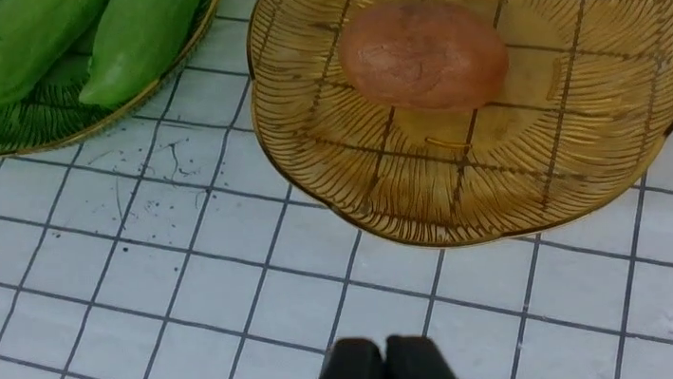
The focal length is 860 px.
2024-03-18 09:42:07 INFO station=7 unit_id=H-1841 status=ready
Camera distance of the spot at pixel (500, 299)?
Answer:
44.5cm
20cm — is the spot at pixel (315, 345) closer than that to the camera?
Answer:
No
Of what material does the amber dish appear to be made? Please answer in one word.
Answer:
Glass
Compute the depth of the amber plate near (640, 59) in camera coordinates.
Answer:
47.7cm
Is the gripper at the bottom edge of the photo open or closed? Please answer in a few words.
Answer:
It appears closed.
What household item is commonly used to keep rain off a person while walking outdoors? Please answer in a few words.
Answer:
An umbrella
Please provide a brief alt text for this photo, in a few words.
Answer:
Two ribbed dishes holding produce-like items on a grid-patterned surface
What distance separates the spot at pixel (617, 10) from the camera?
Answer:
49.4cm
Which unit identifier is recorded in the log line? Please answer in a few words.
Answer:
H-1841
